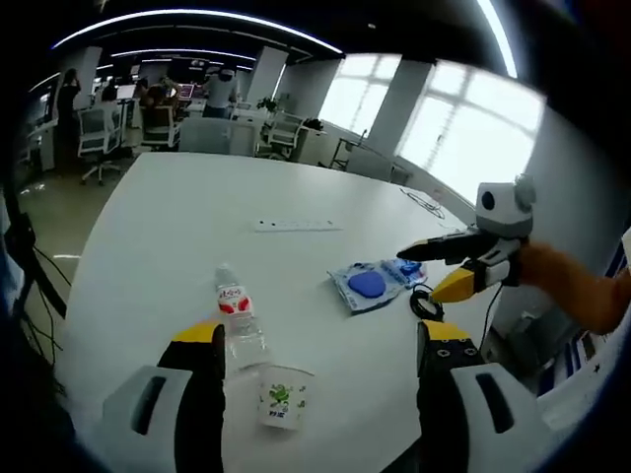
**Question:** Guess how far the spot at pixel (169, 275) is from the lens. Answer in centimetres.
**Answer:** approx. 30.0 cm

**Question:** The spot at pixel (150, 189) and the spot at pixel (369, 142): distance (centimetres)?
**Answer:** approx. 324.8 cm

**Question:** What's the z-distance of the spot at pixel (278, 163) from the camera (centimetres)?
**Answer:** approx. 102.0 cm

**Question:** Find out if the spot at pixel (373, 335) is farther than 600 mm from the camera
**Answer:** no

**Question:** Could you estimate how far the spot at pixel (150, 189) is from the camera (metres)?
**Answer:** approx. 0.465 m

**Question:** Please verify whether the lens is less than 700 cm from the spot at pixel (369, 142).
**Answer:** yes

